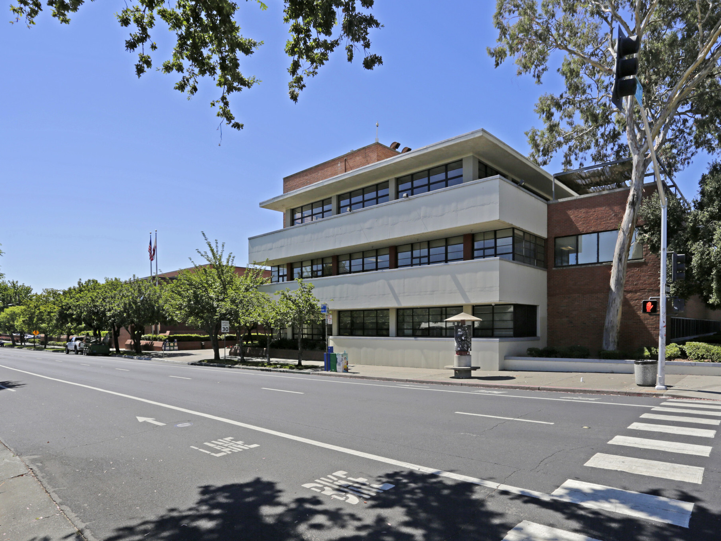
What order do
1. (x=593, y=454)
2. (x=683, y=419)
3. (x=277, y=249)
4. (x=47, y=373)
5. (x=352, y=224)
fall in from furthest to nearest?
1. (x=277, y=249)
2. (x=352, y=224)
3. (x=47, y=373)
4. (x=683, y=419)
5. (x=593, y=454)

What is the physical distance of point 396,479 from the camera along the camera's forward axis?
20.5 ft

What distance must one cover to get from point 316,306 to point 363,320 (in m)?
5.35

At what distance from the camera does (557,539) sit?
14.4 ft

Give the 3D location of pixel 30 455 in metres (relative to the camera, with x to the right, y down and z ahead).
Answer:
(-5.56, 3.13, 8.10)

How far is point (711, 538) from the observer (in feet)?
14.3

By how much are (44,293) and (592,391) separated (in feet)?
226

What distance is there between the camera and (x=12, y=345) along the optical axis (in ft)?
249

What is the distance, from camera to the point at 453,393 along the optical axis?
14900 millimetres

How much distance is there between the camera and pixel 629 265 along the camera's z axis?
77.2 ft

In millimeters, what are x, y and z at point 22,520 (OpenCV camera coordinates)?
(-3793, 2815, 5397)

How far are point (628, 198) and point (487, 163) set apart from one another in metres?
7.38

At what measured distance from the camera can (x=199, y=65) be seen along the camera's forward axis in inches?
324

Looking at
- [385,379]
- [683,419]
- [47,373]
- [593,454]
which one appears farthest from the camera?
[47,373]

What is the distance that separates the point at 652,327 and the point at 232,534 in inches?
941

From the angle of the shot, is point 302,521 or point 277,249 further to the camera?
point 277,249

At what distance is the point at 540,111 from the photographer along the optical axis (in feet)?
91.3

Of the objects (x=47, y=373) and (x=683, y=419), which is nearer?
(x=683, y=419)

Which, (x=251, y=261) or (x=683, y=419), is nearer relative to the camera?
(x=683, y=419)

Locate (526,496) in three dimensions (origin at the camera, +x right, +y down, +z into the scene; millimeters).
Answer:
(1966, 2668, 5489)

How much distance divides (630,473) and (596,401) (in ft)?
23.7

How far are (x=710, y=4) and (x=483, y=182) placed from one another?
39.7 feet

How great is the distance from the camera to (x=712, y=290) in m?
19.8
